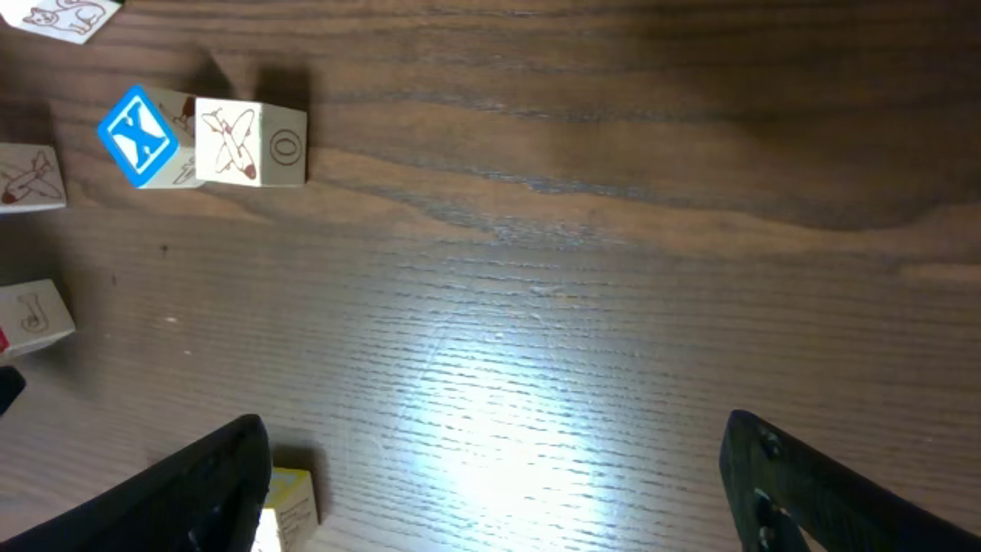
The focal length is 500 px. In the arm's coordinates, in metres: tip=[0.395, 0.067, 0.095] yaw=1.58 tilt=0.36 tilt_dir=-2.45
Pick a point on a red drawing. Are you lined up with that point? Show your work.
Red drawing: at (25, 184)
Going straight down, the gripper lands at: (549, 324)
Gap right in the picture: about -0.243 m
Gap up in the picture: about 0.054 m
Picture right, in the arm's axes = (cos(yaw), sin(yaw)) = (cos(1.58), sin(1.58)) = (-0.009, 1.000)
Picture up, in the arm's axes = (-sin(yaw), cos(yaw)) = (-1.000, -0.009)
Move = gap right * picture right + gap up * picture up = -0.243 * (-0.009, 1.000) + 0.054 * (-1.000, -0.009) = (-0.052, -0.243) m
Target = tip + move = (0.395, 0.067) + (-0.052, -0.243) = (0.343, -0.176) m
Distance to move = sqrt((-0.052)^2 + (-0.243)^2) = 0.249 m
Lined up (within 0.02 m)? 0.249 >= 0.02, so no
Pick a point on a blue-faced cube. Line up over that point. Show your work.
Blue-faced cube: at (147, 124)
Going straight down, the gripper lands at: (549, 324)
Gap right in the picture: about -0.152 m
Gap up in the picture: about 0.076 m
Picture right, in the arm's axes = (cos(yaw), sin(yaw)) = (cos(1.58), sin(1.58)) = (-0.009, 1.000)
Picture up, in the arm's axes = (-sin(yaw), cos(yaw)) = (-1.000, -0.009)
Move = gap right * picture right + gap up * picture up = -0.152 * (-0.009, 1.000) + 0.076 * (-1.000, -0.009) = (-0.075, -0.153) m
Target = tip + move = (0.395, 0.067) + (-0.075, -0.153) = (0.320, -0.086) m
Distance to move = sqrt((-0.075)^2 + (-0.153)^2) = 0.170 m
Already lined up (within 0.02 m)? 0.170 >= 0.02, so no
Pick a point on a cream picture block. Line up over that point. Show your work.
Cream picture block: at (250, 131)
Going straight down, the gripper lands at: (549, 324)
Gap right in the picture: about -0.105 m
Gap up in the picture: about 0.073 m
Picture right, in the arm's axes = (cos(yaw), sin(yaw)) = (cos(1.58), sin(1.58)) = (-0.009, 1.000)
Picture up, in the arm's axes = (-sin(yaw), cos(yaw)) = (-1.000, -0.009)
Move = gap right * picture right + gap up * picture up = -0.105 * (-0.009, 1.000) + 0.073 * (-1.000, -0.009) = (-0.072, -0.106) m
Target = tip + move = (0.395, 0.067) + (-0.072, -0.106) = (0.323, -0.039) m
Distance to move = sqrt((-0.072)^2 + (-0.106)^2) = 0.128 m
Already lined up (within 0.02 m)? 0.128 >= 0.02, so no
